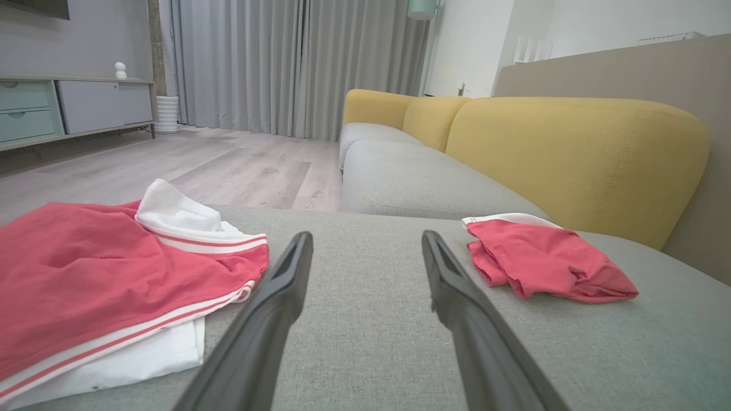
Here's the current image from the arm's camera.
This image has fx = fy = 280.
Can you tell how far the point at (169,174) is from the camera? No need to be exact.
Roughly 168cm.

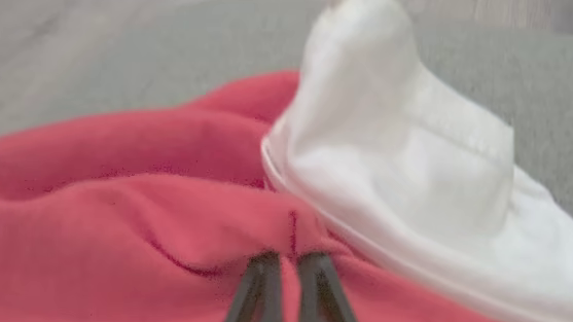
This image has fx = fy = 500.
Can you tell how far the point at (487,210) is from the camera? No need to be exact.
Roughly 16cm.

